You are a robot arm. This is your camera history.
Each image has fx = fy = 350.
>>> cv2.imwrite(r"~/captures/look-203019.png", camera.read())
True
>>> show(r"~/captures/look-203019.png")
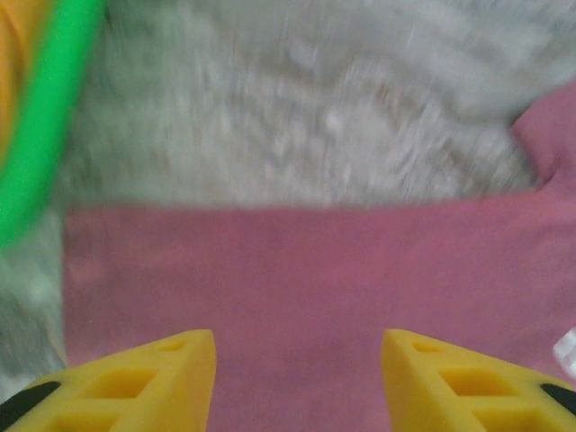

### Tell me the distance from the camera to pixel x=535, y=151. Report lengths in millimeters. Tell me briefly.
The distance between the lens and pixel x=535, y=151 is 340 mm.

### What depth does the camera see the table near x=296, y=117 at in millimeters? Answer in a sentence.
The image puts the table near x=296, y=117 at a depth of 286 mm.

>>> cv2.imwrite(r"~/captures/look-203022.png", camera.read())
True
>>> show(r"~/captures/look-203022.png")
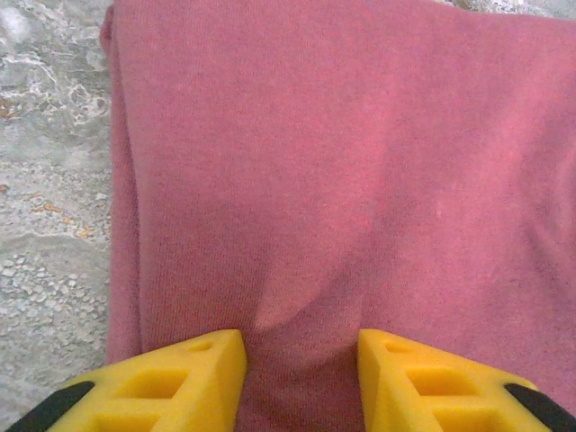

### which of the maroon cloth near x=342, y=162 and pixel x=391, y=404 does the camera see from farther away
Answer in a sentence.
Comparing the maroon cloth near x=342, y=162 with pixel x=391, y=404, the object at greater depth is the maroon cloth near x=342, y=162.

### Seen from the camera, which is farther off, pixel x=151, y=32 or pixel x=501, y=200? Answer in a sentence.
Comparing pixel x=151, y=32 with pixel x=501, y=200, the object at greater depth is pixel x=501, y=200.

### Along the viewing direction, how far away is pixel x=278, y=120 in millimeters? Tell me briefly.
The image puts pixel x=278, y=120 at a depth of 103 mm.

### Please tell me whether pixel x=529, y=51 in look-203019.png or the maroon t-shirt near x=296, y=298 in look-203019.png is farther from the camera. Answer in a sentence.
Between pixel x=529, y=51 in look-203019.png and the maroon t-shirt near x=296, y=298 in look-203019.png, the one lying at greater depth is pixel x=529, y=51 in look-203019.png.

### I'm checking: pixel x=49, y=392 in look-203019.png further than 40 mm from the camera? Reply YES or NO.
YES

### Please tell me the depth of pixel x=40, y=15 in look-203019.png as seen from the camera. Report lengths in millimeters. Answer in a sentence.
Seen from the camera, pixel x=40, y=15 in look-203019.png lies at a depth of 156 mm.

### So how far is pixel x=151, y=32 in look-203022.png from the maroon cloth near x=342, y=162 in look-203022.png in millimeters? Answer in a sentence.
Measured point to point, pixel x=151, y=32 in look-203022.png and the maroon cloth near x=342, y=162 in look-203022.png are 65 mm apart.

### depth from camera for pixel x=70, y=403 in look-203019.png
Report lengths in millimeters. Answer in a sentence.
The z-distance from the camera to pixel x=70, y=403 in look-203019.png is 58 mm.

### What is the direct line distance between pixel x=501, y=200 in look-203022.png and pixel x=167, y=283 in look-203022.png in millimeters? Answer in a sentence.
The actual distance between pixel x=501, y=200 in look-203022.png and pixel x=167, y=283 in look-203022.png is close to 110 mm.

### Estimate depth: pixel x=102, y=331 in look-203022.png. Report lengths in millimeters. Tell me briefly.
Pixel x=102, y=331 in look-203022.png is at a depth of 89 mm.

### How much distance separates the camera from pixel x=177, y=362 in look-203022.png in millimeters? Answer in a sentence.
The image puts pixel x=177, y=362 in look-203022.png at a depth of 72 mm.

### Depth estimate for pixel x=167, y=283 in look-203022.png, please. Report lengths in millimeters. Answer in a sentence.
Measured from the camera, pixel x=167, y=283 in look-203022.png is 88 mm away.

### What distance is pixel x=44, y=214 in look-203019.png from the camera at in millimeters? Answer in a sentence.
The estimated depth of pixel x=44, y=214 in look-203019.png from the camera is 221 mm.

